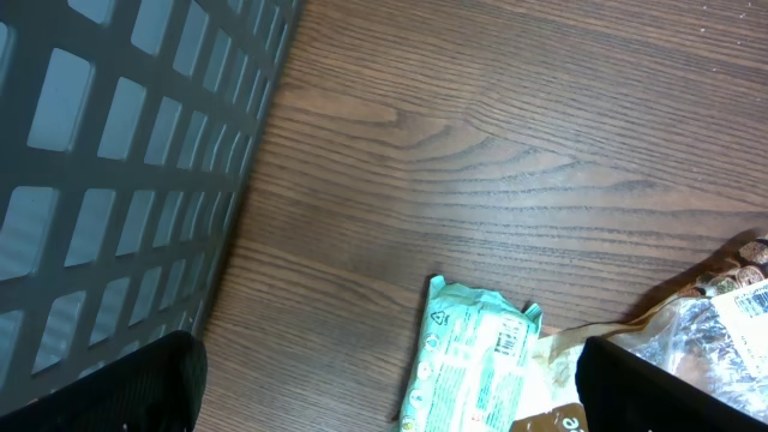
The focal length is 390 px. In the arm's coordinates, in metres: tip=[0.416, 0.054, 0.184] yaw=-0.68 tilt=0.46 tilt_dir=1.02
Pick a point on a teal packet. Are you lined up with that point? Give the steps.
Teal packet: at (478, 336)
Where the gripper would land: (400, 264)
Gap right in the picture ≈ 0.052 m
Gap up in the picture ≈ -0.045 m
Picture right, in the arm's axes = (cos(yaw), sin(yaw)) = (cos(-0.68), sin(-0.68)) = (0.778, -0.629)
Picture up, in the arm's axes = (-sin(yaw), cos(yaw)) = (0.629, 0.778)
Move = gap right × picture right + gap up × picture up = 0.052 × (0.778, -0.629) + (-0.045) × (0.629, 0.778) = (0.012, -0.068) m
Target = tip + move = (0.416, 0.054) + (0.012, -0.068) = (0.428, -0.014) m
Length of the move = √(0.012² + (-0.068)²) = 0.069 m
Lined up (within 0.02 m)? 0.069 ≥ 0.02, so no
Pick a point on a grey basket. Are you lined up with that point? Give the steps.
Grey basket: at (139, 78)
Where the gripper would land: (400, 264)
Gap right in the picture ≈ -0.085 m
Gap up in the picture ≈ 0.079 m
Picture right, in the arm's axes = (cos(yaw), sin(yaw)) = (cos(-0.68), sin(-0.68)) = (0.778, -0.629)
Picture up, in the arm's axes = (-sin(yaw), cos(yaw)) = (0.629, 0.778)
Move = gap right × picture right + gap up × picture up = -0.085 × (0.778, -0.629) + 0.079 × (0.629, 0.778) = (-0.016, 0.115) m
Target = tip + move = (0.416, 0.054) + (-0.016, 0.115) = (0.400, 0.169) m
Length of the move = √((-0.016)² + 0.115²) = 0.116 m
Lined up (within 0.02 m)? 0.116 ≥ 0.02, so no
